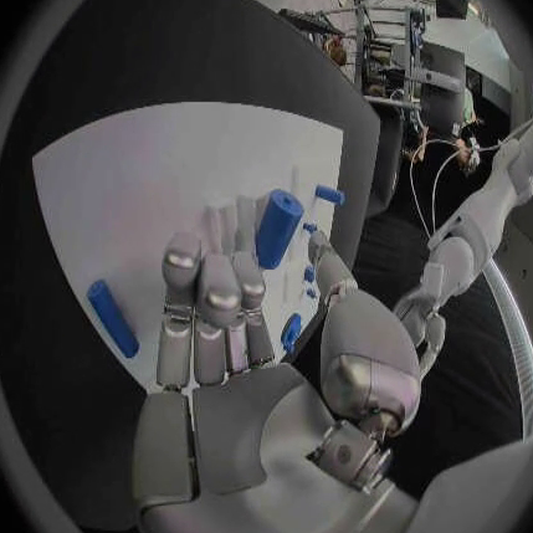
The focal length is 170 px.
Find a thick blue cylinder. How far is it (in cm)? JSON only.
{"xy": [280, 226], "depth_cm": 15.0}
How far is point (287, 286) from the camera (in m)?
0.279
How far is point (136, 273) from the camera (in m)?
0.095
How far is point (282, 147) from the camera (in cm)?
16.3
